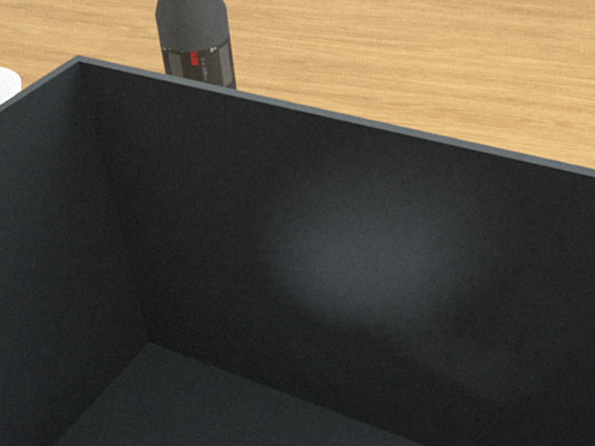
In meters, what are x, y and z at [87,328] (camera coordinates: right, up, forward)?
(-0.131, -0.066, 0.527)

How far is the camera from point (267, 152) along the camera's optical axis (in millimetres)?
430

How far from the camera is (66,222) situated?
486 mm

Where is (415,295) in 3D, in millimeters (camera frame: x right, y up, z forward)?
(62, -38, 436)

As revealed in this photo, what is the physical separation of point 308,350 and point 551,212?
0.641 ft

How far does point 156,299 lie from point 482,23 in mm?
589

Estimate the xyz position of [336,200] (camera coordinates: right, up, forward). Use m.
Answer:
(0.020, 0.011, 0.425)

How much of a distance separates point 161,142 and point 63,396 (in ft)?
0.580

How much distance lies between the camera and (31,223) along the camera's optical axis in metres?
0.460

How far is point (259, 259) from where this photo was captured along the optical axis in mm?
482

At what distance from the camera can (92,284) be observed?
1.709ft

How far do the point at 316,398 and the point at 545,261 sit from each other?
0.672ft

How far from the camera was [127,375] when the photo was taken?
0.569 meters

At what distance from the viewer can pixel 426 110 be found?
82.5 cm

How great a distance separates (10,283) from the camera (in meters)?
0.458

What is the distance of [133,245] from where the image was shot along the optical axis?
535 mm

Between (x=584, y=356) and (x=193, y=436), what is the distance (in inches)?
9.72
